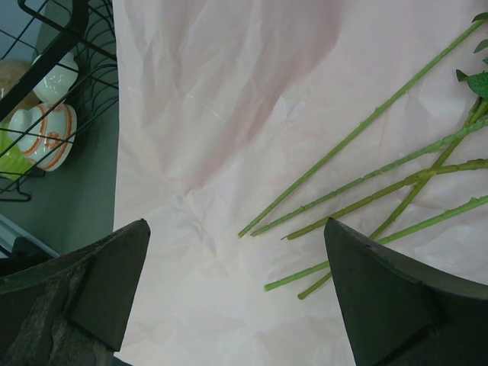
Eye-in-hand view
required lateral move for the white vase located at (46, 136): left
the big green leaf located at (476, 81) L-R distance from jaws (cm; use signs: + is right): 17.0
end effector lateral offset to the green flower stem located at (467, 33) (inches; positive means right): 7.4
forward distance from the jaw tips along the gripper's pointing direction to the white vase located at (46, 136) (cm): 22.7
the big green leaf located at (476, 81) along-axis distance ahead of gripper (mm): 110
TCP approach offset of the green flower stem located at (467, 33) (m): 0.173
